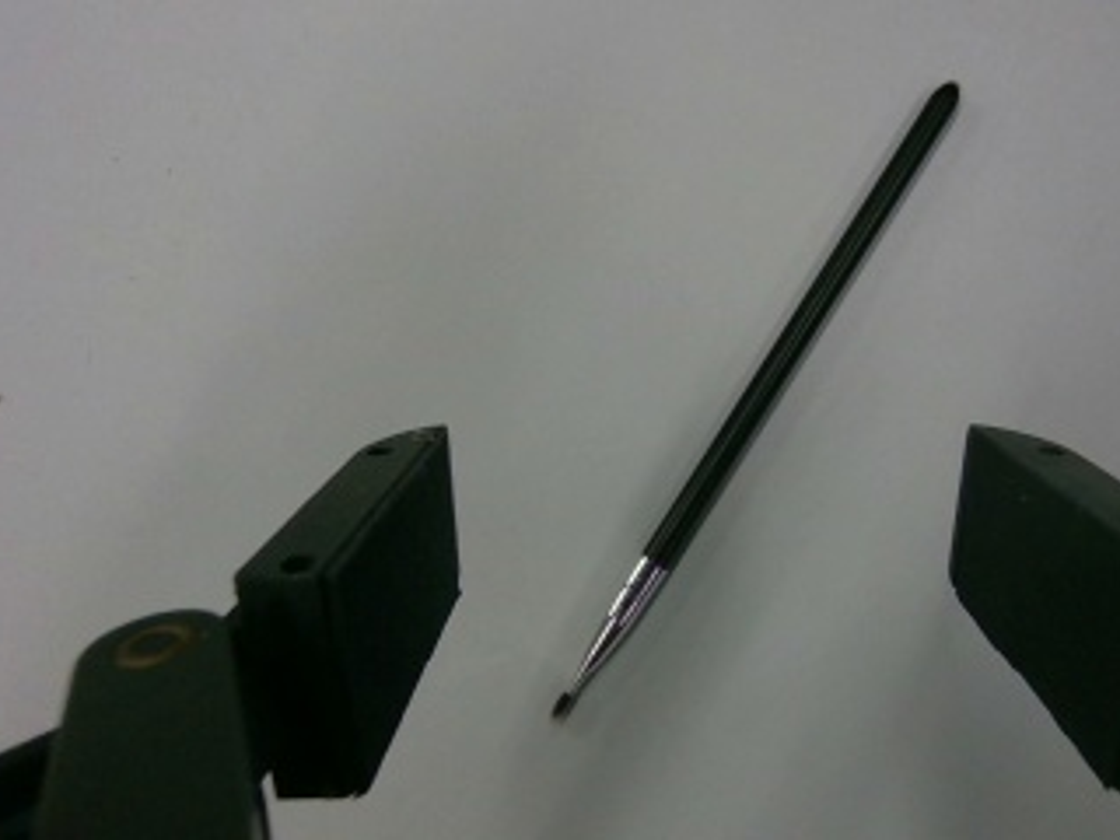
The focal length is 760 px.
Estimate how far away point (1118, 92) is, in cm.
15.5
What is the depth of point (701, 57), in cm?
16.9
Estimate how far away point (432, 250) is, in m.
0.169
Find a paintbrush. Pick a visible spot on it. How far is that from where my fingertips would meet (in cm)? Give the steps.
Where the fingertips would meet: pixel (712, 470), depth ≈ 11.4 cm
Paintbrush: pixel (775, 376), depth ≈ 15.3 cm
Ahead = object depth - fingertip depth = 15.3 - 11.4 = 3.9 cm
Right of the fingertips ≈ 1.6 cm
Down from the fingertips ≈ -1.6 cm
Total distance = √(ahead² + right² + down²) = √(3.9² + 1.6² + (-1.6)²) = 4.5 cm
